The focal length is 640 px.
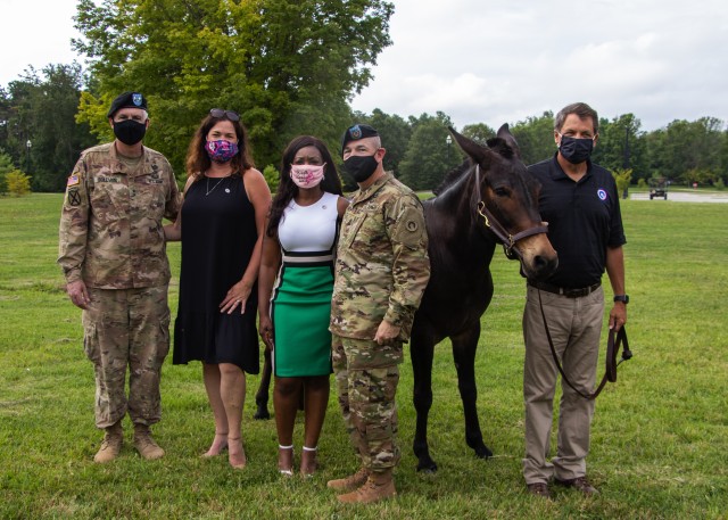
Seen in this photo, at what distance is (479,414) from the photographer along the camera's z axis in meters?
5.43

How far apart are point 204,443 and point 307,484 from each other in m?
1.13

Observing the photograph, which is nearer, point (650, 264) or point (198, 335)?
point (198, 335)

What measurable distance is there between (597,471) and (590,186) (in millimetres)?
1908

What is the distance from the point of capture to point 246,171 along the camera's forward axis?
4.29 m

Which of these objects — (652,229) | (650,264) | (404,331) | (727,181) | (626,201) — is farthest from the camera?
(727,181)

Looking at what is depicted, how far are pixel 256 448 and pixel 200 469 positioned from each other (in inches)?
21.9

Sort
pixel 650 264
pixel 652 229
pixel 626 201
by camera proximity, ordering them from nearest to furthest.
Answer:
pixel 650 264 → pixel 652 229 → pixel 626 201

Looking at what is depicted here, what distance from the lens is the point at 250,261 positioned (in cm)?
421

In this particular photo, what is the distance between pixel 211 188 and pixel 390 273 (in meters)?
1.49

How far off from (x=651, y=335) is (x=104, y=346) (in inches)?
262

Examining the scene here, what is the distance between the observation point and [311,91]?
23.3 meters

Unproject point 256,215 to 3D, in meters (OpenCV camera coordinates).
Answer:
(-0.71, -0.29, 4.21)

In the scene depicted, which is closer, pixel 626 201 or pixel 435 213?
pixel 435 213

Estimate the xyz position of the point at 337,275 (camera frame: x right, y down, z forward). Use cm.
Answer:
(-15, 9, 359)

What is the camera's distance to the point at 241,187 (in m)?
4.20

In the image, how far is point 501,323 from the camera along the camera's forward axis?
29.7 ft

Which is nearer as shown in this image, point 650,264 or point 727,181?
point 650,264

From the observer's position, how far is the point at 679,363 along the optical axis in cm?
688

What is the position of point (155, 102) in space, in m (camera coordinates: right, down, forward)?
(-6.97, -5.24, 21.23)

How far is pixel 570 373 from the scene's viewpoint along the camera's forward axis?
3838 millimetres

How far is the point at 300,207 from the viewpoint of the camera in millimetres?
3922

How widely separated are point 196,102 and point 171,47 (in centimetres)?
309
